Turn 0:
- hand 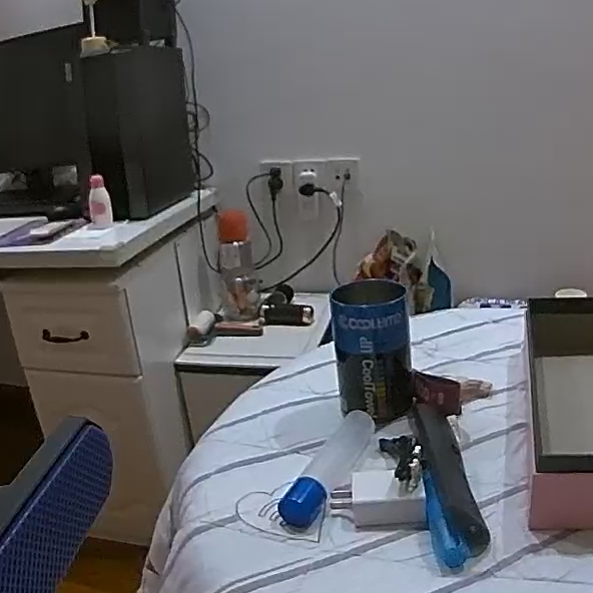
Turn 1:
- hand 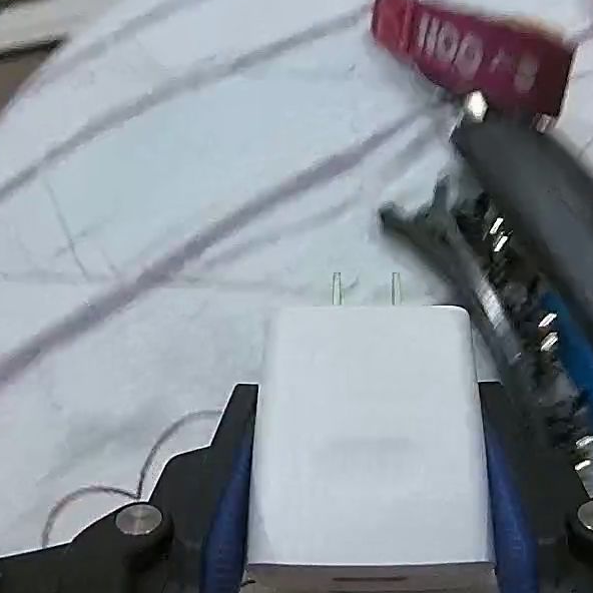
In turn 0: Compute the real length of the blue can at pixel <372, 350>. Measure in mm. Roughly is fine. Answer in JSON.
{"answer_mm": 127}

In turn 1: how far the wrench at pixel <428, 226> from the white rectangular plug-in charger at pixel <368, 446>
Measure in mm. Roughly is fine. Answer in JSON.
{"answer_mm": 83}

